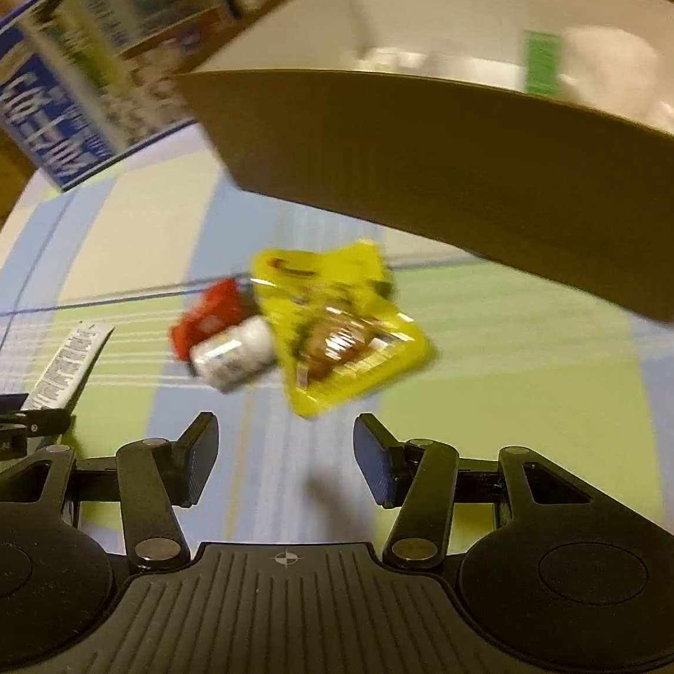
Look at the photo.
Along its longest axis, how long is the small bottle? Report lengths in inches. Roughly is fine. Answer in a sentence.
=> Based on the photo, the length of the small bottle is estimated at 2 in.
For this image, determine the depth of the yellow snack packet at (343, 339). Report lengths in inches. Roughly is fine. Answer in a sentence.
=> The image puts the yellow snack packet at (343, 339) at a depth of 9 in.
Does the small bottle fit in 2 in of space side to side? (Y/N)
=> Y
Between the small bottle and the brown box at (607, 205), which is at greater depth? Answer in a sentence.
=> For the small bottle versus the brown box at (607, 205), the deeper object is the small bottle.
